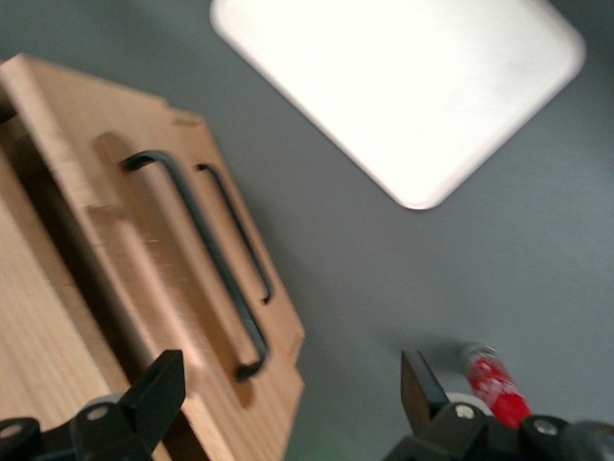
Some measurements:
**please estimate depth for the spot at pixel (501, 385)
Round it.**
Approx. 44 centimetres

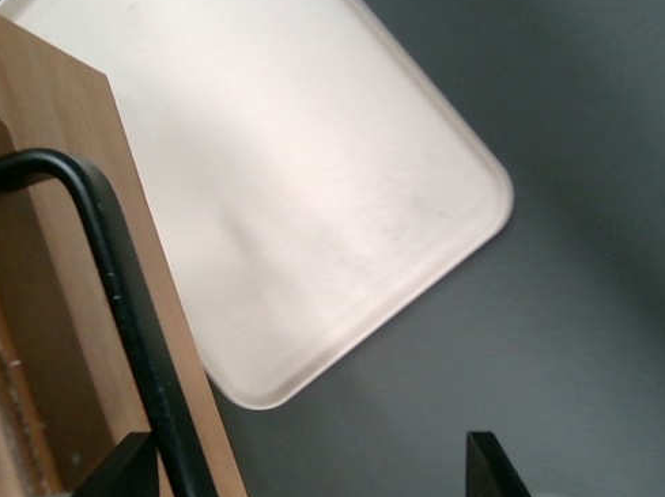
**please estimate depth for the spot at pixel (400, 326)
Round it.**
Approx. 40 centimetres

